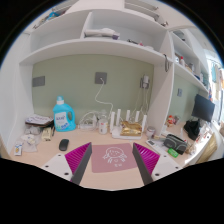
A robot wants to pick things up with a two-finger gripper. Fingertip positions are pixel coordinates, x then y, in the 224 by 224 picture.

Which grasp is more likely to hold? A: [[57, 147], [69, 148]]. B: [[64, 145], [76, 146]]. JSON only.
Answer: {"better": "A", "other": "finger_hits_object"}

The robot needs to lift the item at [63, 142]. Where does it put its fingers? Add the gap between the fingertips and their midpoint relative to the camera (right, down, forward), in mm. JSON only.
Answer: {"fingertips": [[58, 147], [69, 145]], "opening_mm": 82, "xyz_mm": [-301, 216, 458]}

